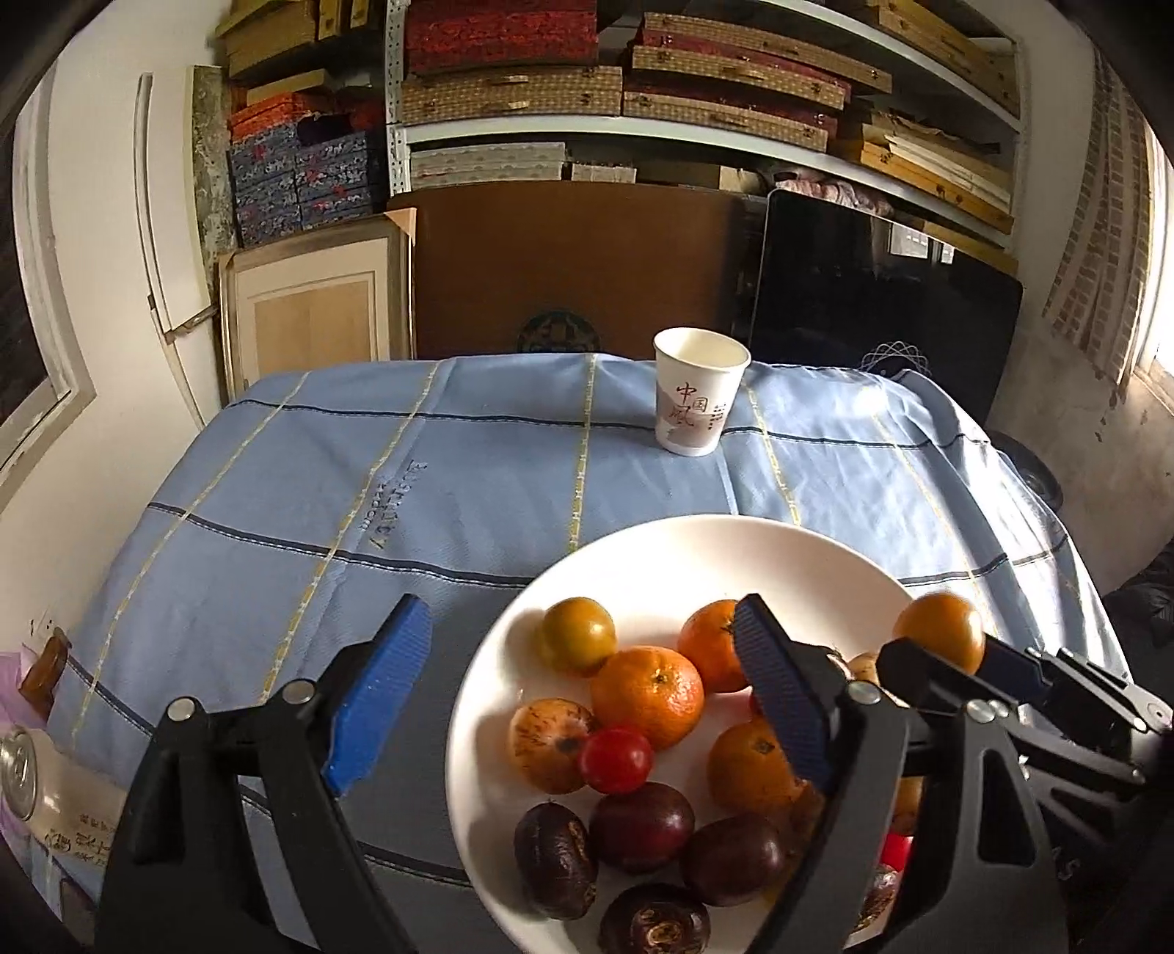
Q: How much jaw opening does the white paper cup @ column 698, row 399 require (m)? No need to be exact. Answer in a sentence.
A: The breadth of the white paper cup @ column 698, row 399 is about 0.06 m.
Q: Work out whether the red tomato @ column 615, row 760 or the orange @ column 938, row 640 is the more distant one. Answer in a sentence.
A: Of the red tomato @ column 615, row 760 and the orange @ column 938, row 640, the more remote from the camera is the red tomato.
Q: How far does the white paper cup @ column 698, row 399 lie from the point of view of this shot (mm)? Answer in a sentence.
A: The white paper cup @ column 698, row 399 lies at roughly 314 mm from the camera.
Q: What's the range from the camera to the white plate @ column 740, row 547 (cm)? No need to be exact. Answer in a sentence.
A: The white plate @ column 740, row 547 has a depth from the camera of 25 cm.
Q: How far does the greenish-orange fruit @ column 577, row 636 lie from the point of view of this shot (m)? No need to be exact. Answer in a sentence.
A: Seen from the camera, the greenish-orange fruit @ column 577, row 636 lies at a depth of 0.19 m.
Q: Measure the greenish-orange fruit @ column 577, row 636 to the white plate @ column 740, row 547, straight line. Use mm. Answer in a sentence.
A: The straight-line distance between the greenish-orange fruit @ column 577, row 636 and the white plate @ column 740, row 547 is 114 mm.
